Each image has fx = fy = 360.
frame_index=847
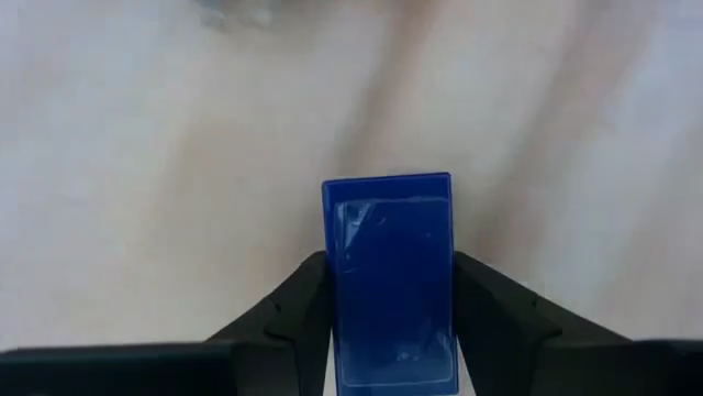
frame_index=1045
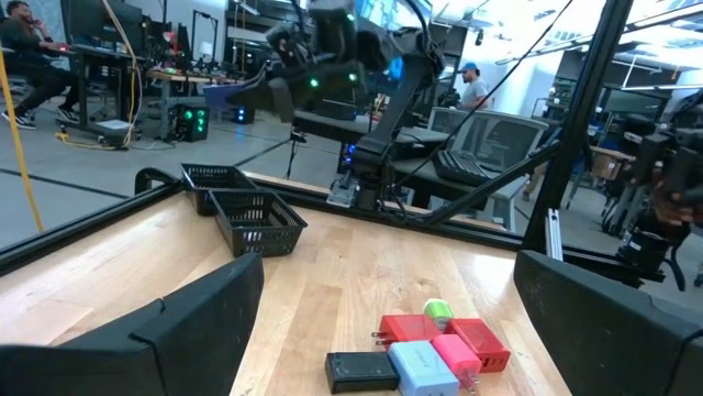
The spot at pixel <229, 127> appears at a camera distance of 559.1 cm.
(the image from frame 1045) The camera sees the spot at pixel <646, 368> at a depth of 6.4 cm.
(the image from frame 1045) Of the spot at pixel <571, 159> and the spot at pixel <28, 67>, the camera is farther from the spot at pixel <28, 67>.
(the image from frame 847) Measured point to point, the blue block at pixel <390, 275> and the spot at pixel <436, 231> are 1.6 cm apart.
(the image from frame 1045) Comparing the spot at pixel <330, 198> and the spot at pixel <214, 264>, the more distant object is the spot at pixel <330, 198>.
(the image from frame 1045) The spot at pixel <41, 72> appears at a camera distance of 356.6 cm.
